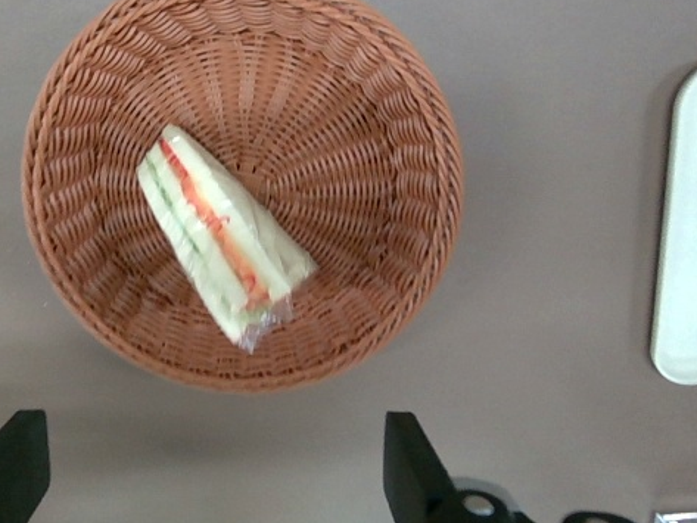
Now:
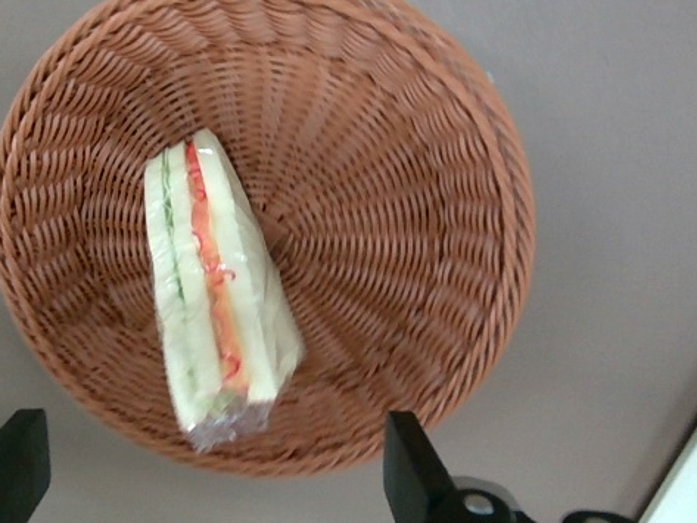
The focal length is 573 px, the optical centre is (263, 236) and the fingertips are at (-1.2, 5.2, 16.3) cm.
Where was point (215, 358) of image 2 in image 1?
[236, 281]
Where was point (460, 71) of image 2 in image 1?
[331, 0]
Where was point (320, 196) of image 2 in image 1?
[276, 140]
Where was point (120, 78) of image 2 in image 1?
[91, 114]
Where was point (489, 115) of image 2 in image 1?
[369, 23]
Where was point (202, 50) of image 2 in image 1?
[143, 68]
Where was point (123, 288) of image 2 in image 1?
[160, 276]
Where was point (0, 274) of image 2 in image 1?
[63, 297]
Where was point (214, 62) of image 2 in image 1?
[155, 73]
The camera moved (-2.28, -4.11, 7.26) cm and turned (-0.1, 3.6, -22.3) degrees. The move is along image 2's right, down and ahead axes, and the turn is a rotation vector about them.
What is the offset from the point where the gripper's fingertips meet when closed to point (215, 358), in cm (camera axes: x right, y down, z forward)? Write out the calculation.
In image 1: (236, 281)
Lens distortion: small
With the camera's turn undone = (236, 281) rotated by (0.1, -3.6, 22.3) degrees = (186, 260)
Disparity in y = 260 - 358 = -98 px
Pixels from centre = 260 - 236 = 24 px
Depth = (focal length * move down - pixels from centre * move ahead) / disparity = (573 * (-4.11) - 24 * 7.26) / (-98) = (-2355.03 - 174.24) / (-98) = -2529.27 / (-98) = 25.8 cm
Right of the camera = (x - centre x) * depth / focal length = (215 - 263) * 25.8 / 573 = -2.2 cm
Down from the camera = (y - centre y) * depth / focal length = (358 - 236) * 25.8 / 573 = 5.5 cm
Offset = (right, down, depth) - fingertips = (-2.2, 5.5, 25.8) - (-1.2, 5.2, 16.3) = (-1.0, 0.3, 9.5) cm
Would closing now pinch that exact spot? no
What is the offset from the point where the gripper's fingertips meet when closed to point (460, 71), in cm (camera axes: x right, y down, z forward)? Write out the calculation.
In image 1: (331, 0)
Lens distortion: small
With the camera's turn undone = (331, 0) rotated by (0.1, -3.6, 22.3) degrees = (379, 37)
Disparity in x = 379 - 460 = -81 px
Pixels from centre = 379 - 263 = 116 px
Depth = (focal length * move right - pixels from centre * move ahead) / disparity = (573 * (-2.28) - 116 * 7.26) / (-81) = (-1306.44 - 842.16) / (-81) = -2148.6 / (-81) = 26.5 cm
Right of the camera = (x - centre x) * depth / focal length = (460 - 263) * 26.5 / 573 = 9.1 cm
Down from the camera = (y - centre y) * depth / focal length = (71 - 236) * 26.5 / 573 = -7.6 cm
Offset = (right, down, depth) - fingertips = (9.1, -7.6, 26.5) - (-1.2, 5.2, 16.3) = (10.3, -12.8, 10.2) cm
Would closing now pinch that exact spot? no
